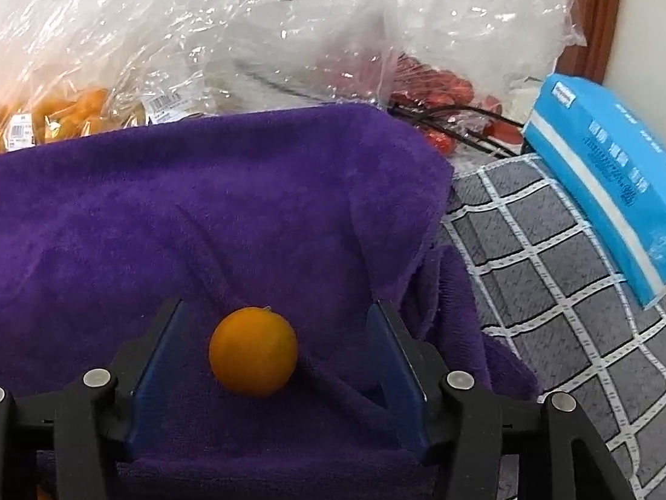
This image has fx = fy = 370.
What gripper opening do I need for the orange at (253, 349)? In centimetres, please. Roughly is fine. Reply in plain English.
The width across the orange at (253, 349) works out to 3 centimetres.
